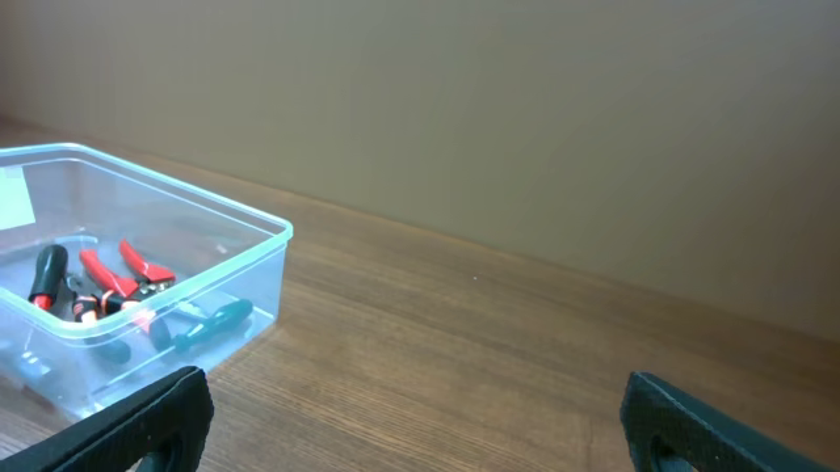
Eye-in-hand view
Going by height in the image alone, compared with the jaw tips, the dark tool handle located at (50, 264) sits higher.
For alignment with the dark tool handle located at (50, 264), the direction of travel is left.
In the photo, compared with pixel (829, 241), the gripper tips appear lower.
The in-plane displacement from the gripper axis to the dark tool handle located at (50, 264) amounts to 326 mm to the left and 108 mm down.
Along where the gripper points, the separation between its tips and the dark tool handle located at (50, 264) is 254 mm.
